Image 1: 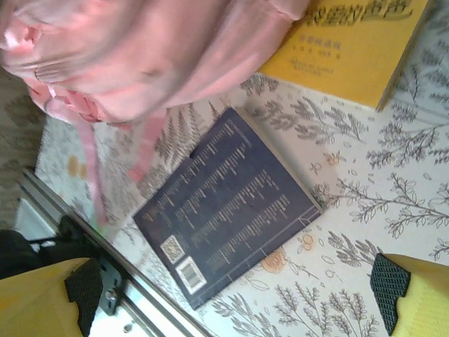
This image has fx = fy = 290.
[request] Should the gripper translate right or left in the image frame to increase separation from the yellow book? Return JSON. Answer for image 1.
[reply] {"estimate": "left"}
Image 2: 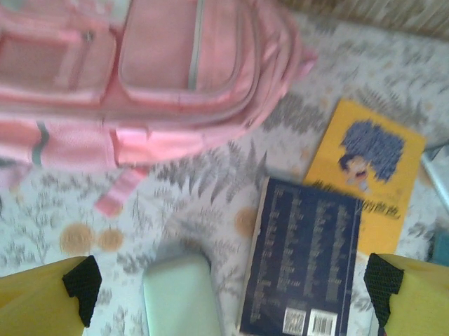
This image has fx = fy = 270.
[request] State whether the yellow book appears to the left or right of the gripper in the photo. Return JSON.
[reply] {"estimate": "right"}
